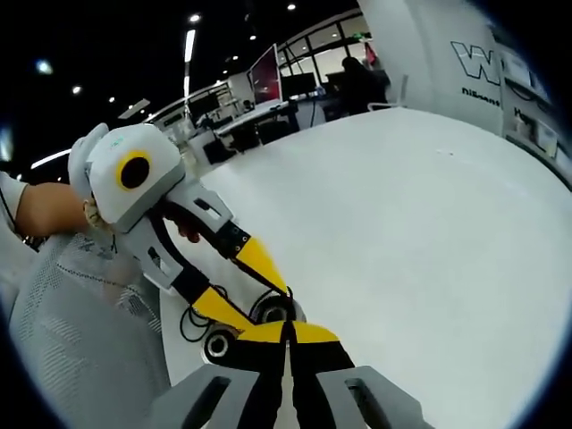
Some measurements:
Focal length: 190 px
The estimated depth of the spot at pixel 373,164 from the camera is 30.1 cm.
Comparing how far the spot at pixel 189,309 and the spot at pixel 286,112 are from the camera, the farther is the spot at pixel 286,112.
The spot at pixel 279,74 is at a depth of 46.9 cm.
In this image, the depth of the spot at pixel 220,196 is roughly 35.7 cm.
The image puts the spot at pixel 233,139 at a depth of 318.6 cm.
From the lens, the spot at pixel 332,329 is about 12.9 cm away.
